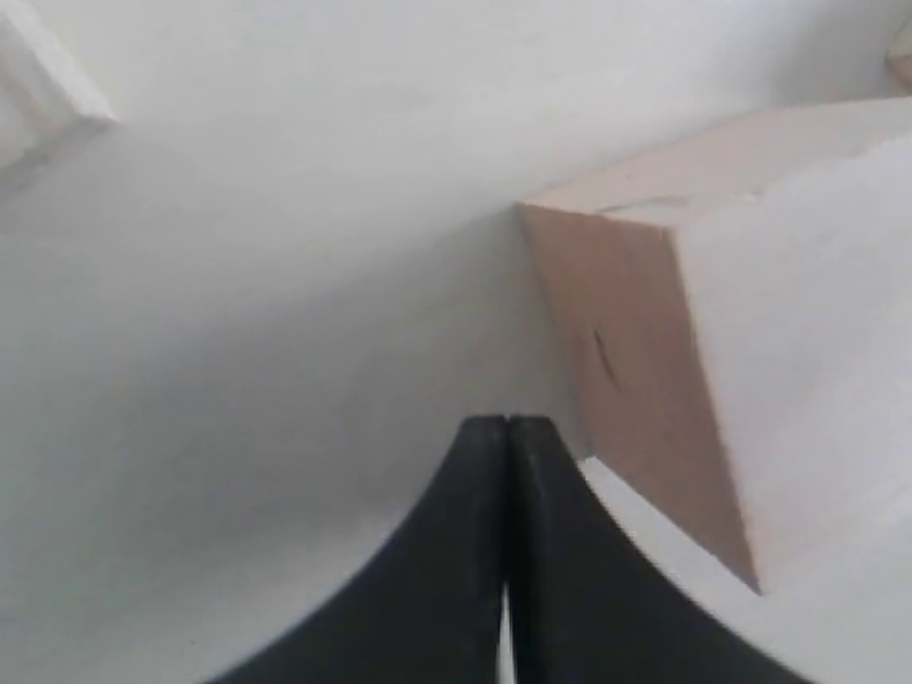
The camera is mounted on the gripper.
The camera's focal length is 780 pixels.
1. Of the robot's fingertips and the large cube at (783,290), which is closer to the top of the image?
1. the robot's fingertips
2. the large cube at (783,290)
2
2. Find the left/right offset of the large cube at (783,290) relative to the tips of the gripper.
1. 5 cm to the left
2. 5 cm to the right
2
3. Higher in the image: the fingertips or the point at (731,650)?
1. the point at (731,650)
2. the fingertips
2
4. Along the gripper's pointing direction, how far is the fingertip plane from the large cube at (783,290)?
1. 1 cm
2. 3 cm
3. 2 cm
2
